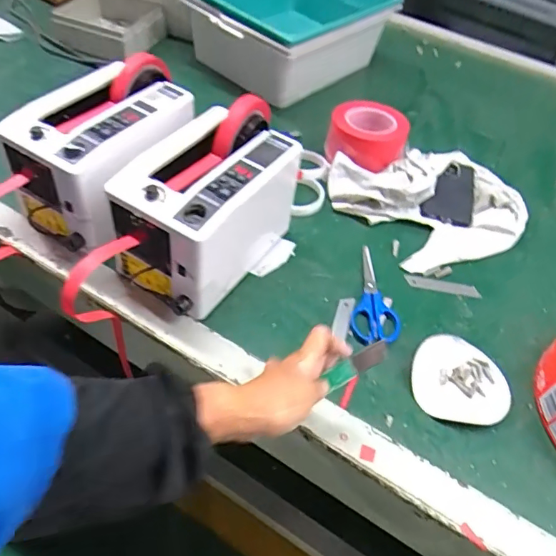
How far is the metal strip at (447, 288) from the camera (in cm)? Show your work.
Opposite edges: (405, 279), (479, 293)
Real size ≈ 10.4 cm
Size in pixels = √((479 - 405)² + (293 - 279)²) = 75 px
Focal length ≈ 490 px
Depth = focal length · real size / size in pixels = 490 · 10.4 / 75 = 67.9 cm
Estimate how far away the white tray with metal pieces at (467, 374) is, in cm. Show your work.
Opposite edges: (410, 385), (508, 385)
Real size ≈ 11.4 cm
Size in pixels = 508 - 410 = 98 px
Depth = focal length · real size / size in pixels = 490 · 11.4 / 98 = 57.0 cm
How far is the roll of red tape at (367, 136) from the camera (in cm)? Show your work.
Opposite edges: (328, 126), (405, 144)
Real size ≈ 13.1 cm
Size in pixels = √((405 - 328)² + (144 - 126)²) = 79 px
Depth = focal length · real size / size in pixels = 490 · 13.1 / 79 = 81.3 cm
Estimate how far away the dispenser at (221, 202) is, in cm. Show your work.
Opposite edges: (269, 110), (117, 271)
Real size ≈ 27.8 cm
Size in pixels = √((269 - 117)² + (271 - 110)²) = 221 px
Depth = focal length · real size / size in pixels = 490 · 27.8 / 221 = 61.6 cm
